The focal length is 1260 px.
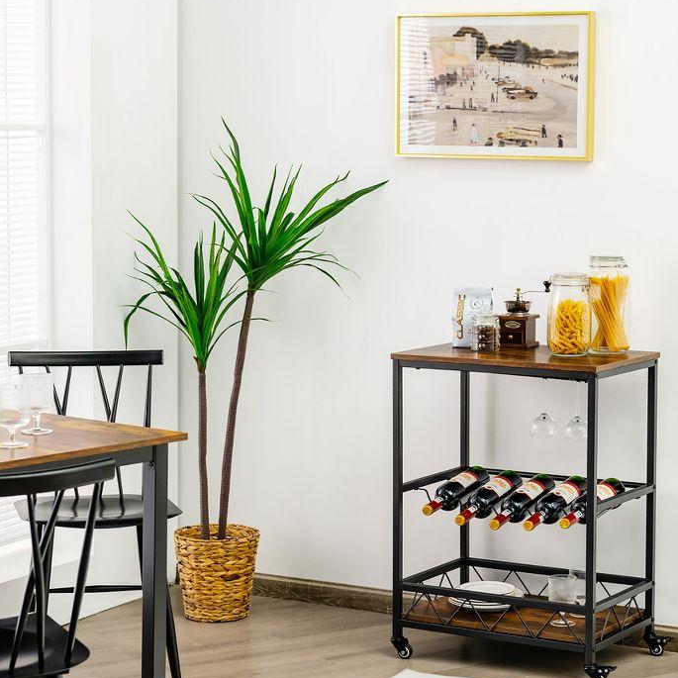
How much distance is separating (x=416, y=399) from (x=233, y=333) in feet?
2.52

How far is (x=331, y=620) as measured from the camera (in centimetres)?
439

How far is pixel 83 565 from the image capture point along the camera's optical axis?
8.55ft

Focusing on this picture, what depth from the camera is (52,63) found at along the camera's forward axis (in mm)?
4294

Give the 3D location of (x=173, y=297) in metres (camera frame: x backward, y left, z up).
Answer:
(-4.23, 0.55, 0.14)

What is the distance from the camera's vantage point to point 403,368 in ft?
14.3

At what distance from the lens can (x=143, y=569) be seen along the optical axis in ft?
10.1

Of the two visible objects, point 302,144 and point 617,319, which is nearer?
point 617,319

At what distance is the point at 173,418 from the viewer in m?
4.73

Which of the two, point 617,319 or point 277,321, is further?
point 277,321

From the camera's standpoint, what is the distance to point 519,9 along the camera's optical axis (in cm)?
411

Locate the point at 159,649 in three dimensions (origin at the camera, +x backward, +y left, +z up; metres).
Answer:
(-3.07, 0.43, -0.75)

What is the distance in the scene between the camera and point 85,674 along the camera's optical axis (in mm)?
3796

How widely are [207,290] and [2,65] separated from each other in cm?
99

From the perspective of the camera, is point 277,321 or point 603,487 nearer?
point 603,487

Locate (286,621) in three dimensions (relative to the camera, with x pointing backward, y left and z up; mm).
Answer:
(-4376, 181, -973)

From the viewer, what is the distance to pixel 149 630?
307 centimetres

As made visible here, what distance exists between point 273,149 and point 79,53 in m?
0.76

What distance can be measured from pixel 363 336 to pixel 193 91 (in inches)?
44.3

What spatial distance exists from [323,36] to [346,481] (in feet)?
5.19

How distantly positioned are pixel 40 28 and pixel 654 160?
6.83 ft
